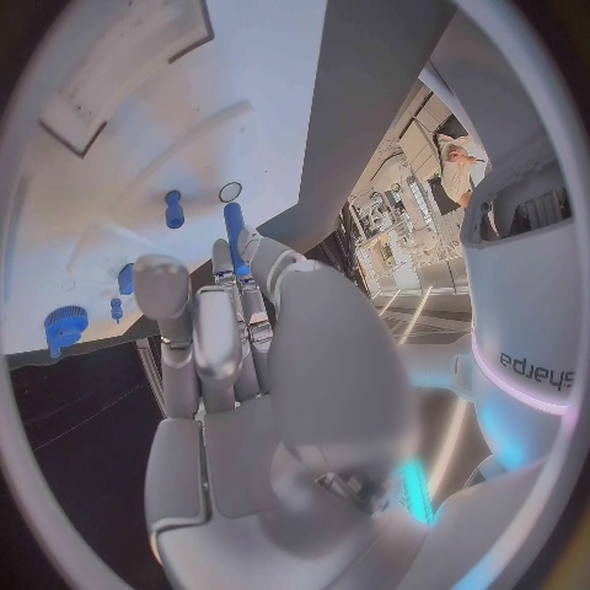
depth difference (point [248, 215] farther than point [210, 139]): 0.113 meters
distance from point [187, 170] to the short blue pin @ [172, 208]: 0.023 meters
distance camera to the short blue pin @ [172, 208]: 0.091 meters
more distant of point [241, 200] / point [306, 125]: point [241, 200]
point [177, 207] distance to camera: 0.093 meters
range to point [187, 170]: 0.089 meters
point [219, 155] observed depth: 0.097 meters
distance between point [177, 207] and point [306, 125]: 0.119 meters
